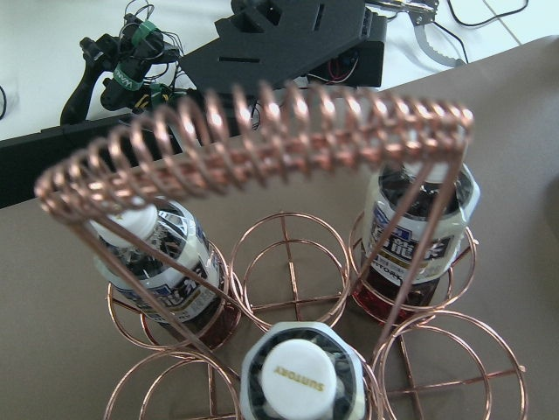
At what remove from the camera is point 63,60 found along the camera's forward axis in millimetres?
708

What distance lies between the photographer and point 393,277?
277mm

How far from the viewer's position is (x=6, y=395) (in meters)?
0.378

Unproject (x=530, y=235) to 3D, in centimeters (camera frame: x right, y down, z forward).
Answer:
(24.8, 2.3, 40.0)

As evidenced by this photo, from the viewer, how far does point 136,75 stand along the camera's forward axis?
552mm

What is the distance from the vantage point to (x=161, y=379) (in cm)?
37.2

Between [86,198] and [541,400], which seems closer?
[86,198]

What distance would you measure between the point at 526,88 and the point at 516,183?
0.131 metres

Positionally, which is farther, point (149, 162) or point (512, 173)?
point (512, 173)

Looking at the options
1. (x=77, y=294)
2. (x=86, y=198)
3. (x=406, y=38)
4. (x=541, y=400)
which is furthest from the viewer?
(x=406, y=38)

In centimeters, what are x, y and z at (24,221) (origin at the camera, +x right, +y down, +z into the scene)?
(-28.7, 1.1, 45.5)

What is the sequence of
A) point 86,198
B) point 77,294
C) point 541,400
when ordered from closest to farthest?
point 86,198
point 541,400
point 77,294

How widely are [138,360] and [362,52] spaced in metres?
0.466

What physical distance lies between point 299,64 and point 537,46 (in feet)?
0.977

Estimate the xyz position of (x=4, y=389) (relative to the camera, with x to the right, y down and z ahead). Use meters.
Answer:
(-0.259, 0.167, 0.380)

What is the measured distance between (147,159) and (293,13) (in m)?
0.503

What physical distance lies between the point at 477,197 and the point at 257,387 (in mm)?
156

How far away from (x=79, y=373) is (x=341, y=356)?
29.6 centimetres

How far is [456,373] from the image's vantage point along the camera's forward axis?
0.354 meters

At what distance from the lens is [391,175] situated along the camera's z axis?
0.234m

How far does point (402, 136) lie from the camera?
0.092 metres

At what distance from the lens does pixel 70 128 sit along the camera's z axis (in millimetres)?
442

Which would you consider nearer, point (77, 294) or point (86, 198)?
point (86, 198)
